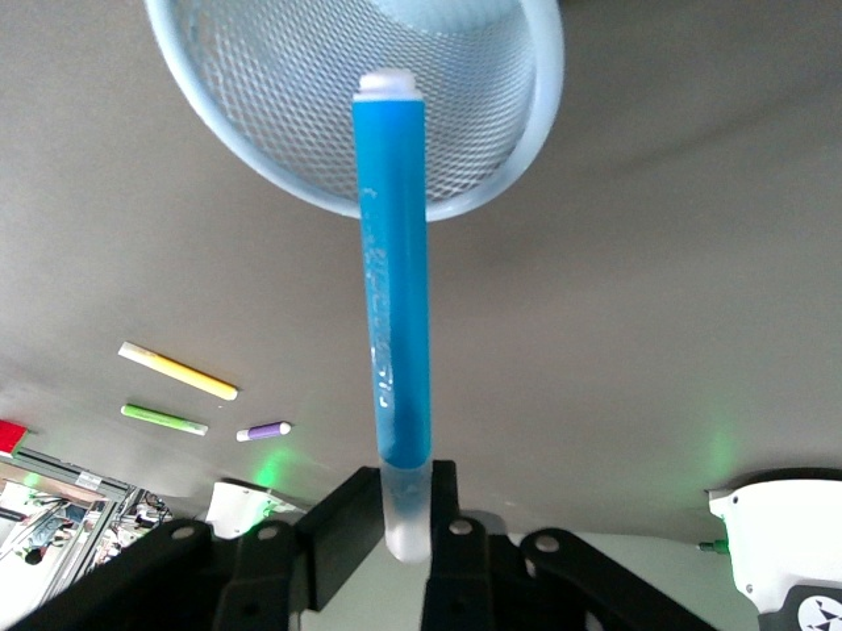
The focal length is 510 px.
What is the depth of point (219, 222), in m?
0.333
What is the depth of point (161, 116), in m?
0.267
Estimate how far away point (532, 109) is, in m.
0.106
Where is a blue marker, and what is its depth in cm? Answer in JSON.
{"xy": [387, 101], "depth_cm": 9.5}
